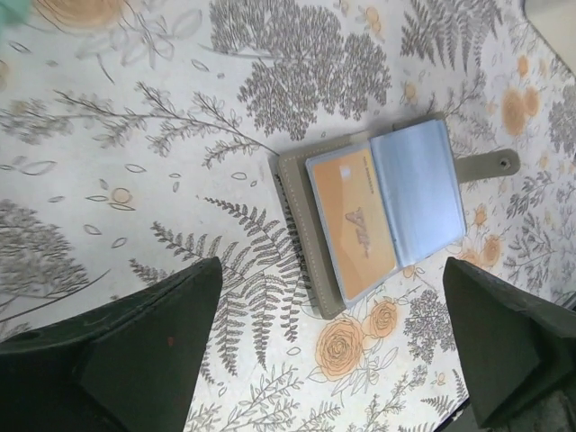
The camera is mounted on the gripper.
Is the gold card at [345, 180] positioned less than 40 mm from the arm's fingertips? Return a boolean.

False

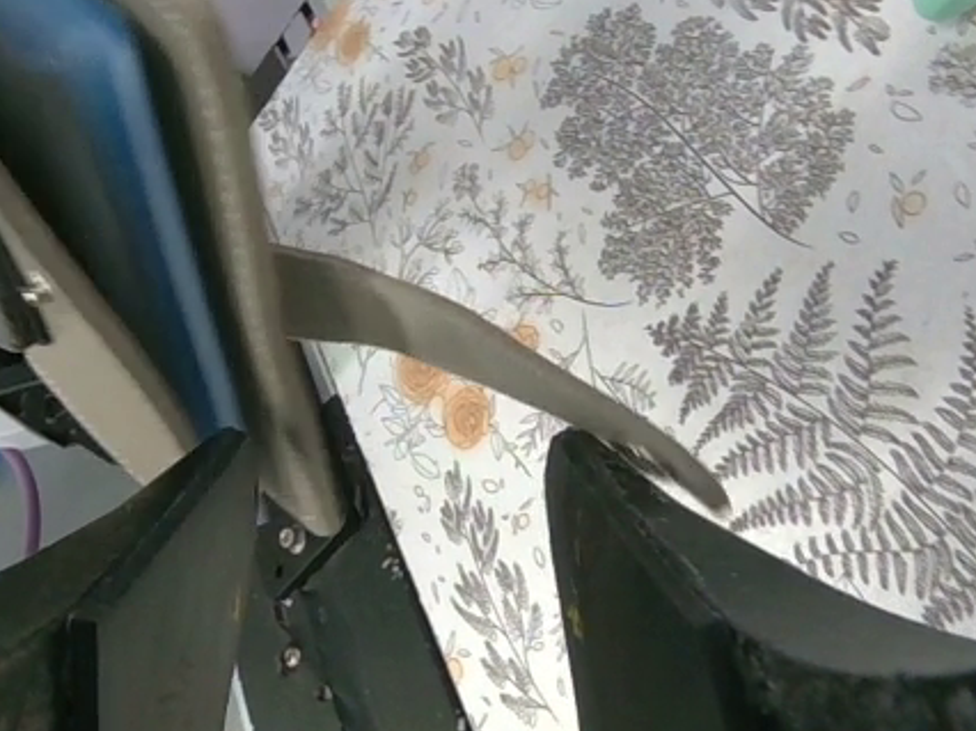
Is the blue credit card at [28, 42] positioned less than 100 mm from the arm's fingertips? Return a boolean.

True

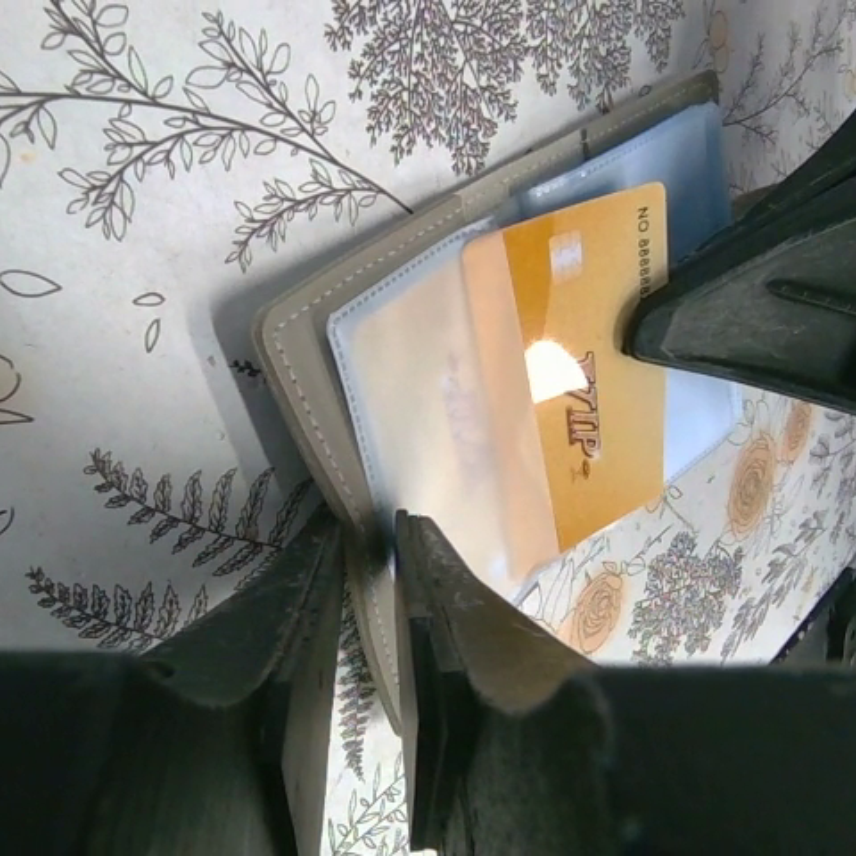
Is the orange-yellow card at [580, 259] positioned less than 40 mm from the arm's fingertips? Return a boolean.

False

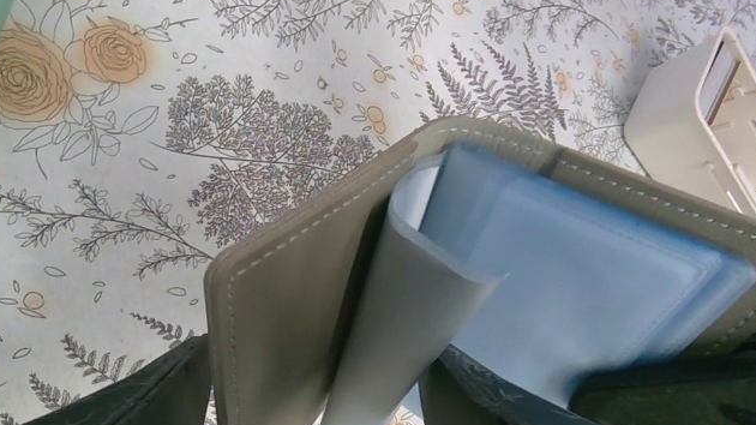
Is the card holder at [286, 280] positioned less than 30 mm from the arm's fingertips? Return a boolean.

False

